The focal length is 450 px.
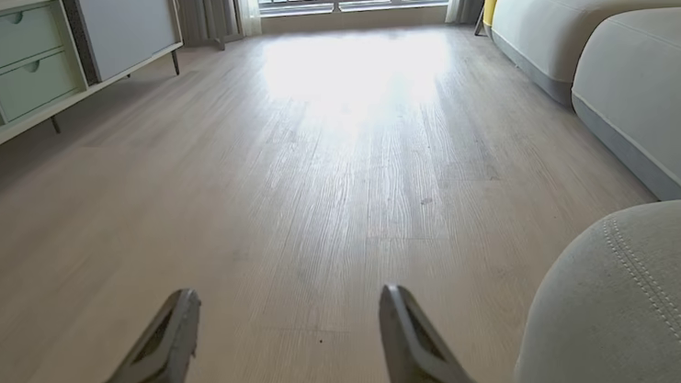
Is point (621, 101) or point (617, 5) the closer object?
point (621, 101)

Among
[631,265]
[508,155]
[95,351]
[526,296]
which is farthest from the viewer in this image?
[508,155]

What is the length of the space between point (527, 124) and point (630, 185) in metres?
0.451

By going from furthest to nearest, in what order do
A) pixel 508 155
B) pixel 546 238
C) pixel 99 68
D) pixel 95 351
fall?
pixel 99 68, pixel 508 155, pixel 546 238, pixel 95 351

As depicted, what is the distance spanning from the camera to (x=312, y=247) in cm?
100.7

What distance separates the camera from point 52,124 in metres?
1.911

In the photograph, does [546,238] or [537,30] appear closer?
[546,238]

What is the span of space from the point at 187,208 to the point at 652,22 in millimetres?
1256

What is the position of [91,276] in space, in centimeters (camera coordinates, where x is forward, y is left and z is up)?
(93.0, 54.2, -18.6)

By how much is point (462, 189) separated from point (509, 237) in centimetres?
22.5

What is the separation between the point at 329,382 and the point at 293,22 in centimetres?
330.5

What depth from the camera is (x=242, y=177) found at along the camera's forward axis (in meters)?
1.345

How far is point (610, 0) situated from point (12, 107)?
1896mm

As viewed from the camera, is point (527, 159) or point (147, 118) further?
point (147, 118)

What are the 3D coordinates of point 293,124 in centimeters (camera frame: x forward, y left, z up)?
(173.4, 17.9, 25.0)

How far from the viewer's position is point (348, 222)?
1088mm

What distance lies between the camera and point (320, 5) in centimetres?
364.3

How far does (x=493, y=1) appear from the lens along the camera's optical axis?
105.79 inches

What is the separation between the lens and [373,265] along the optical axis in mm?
937

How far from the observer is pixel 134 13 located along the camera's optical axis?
2032 mm

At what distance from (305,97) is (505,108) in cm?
80.8

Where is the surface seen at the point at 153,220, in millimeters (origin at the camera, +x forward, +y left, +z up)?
(1134, 484, -76)

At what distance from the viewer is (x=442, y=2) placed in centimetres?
353.0
